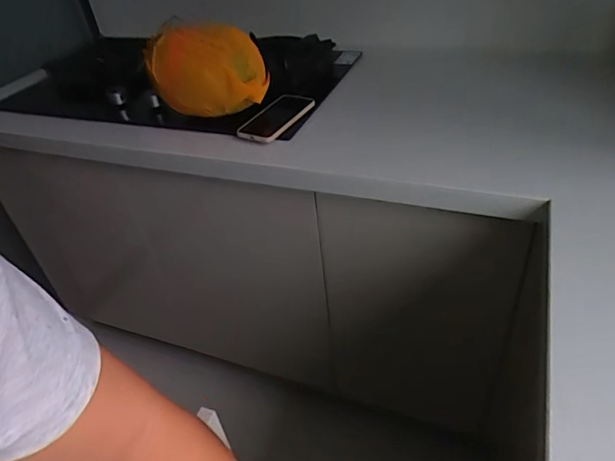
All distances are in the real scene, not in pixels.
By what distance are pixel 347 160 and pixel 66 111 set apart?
2.198 feet

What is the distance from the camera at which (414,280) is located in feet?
2.847

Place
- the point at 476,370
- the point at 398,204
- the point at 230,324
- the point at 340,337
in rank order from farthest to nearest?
the point at 230,324, the point at 340,337, the point at 476,370, the point at 398,204

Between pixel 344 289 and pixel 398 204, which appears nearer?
pixel 398 204

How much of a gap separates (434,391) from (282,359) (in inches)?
14.41

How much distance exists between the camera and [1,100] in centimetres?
104.7

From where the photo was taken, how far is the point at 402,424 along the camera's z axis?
3.693ft

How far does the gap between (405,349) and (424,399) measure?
15.1 centimetres

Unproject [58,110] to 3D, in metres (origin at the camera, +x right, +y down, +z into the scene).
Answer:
(-0.542, -0.262, 1.022)

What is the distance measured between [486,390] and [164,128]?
2.723 ft

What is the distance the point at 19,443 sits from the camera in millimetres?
232

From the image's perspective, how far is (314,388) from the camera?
3.872ft

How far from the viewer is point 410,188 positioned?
68.9 cm

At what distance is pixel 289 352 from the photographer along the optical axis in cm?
113.9

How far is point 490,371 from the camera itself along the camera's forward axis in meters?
0.930

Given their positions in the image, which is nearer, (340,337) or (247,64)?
(247,64)

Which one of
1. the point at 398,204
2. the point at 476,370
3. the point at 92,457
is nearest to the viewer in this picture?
the point at 92,457

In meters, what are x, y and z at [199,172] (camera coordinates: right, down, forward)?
(-0.189, -0.102, 0.824)

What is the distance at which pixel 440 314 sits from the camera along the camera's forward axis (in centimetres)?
89.8

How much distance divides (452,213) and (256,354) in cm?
68.1

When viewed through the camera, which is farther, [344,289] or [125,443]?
[344,289]

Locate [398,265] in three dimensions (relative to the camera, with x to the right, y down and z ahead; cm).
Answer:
(16.5, 6.3, 85.4)

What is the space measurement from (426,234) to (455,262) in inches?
3.15
